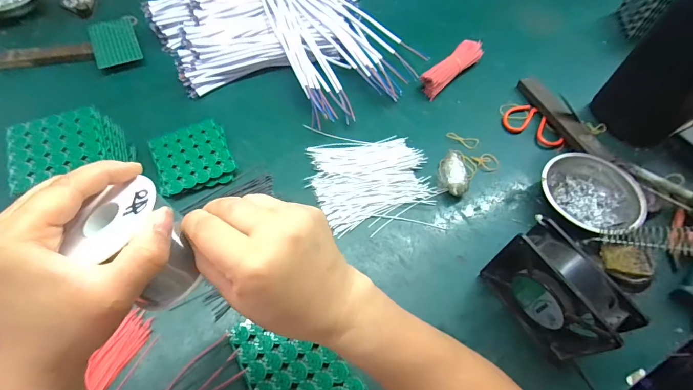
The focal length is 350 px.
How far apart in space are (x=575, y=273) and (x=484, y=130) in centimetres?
31.1

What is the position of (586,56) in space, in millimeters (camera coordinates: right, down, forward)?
(492, -284, 714)

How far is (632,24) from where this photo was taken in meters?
0.728

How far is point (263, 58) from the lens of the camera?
0.600 meters

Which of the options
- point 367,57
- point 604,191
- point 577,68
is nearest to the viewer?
point 604,191

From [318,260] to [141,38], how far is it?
65.9 cm

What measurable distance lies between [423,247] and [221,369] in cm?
27.3

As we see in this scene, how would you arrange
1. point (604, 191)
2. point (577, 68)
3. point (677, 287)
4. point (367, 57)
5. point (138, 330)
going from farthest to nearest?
point (577, 68) > point (367, 57) > point (604, 191) > point (677, 287) > point (138, 330)

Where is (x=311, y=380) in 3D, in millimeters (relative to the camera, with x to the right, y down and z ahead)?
(-36, 192, 361)

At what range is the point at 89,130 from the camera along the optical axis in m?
0.434

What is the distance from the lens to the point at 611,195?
19.54 inches

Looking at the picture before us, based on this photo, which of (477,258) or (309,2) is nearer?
(477,258)

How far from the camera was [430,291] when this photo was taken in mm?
426

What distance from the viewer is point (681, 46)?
1.590 feet

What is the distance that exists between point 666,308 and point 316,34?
63.1cm

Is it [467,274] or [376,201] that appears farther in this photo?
[376,201]

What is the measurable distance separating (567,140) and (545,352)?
0.340m

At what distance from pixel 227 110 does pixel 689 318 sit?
67.9 cm

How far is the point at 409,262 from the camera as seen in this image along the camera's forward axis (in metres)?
0.443

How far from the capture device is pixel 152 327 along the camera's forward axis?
1.271 feet

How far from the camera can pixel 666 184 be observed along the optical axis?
19.07 inches

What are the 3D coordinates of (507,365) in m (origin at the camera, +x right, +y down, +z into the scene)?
(0.184, 0.195, 0.399)

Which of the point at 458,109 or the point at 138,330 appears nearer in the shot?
the point at 138,330
